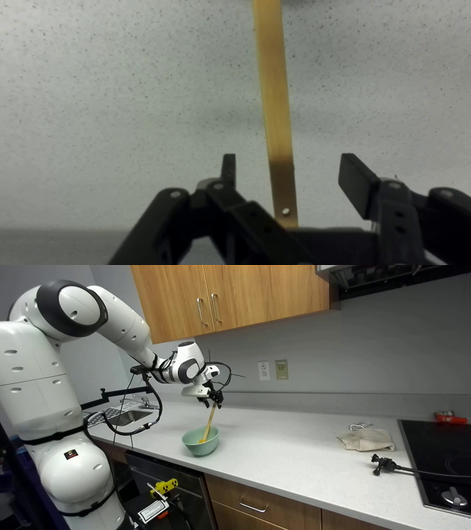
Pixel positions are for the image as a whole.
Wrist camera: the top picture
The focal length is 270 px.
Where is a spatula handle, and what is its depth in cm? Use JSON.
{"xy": [275, 92], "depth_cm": 14.0}
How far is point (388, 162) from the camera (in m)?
0.381
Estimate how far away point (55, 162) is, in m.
0.347
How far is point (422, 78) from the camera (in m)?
0.292
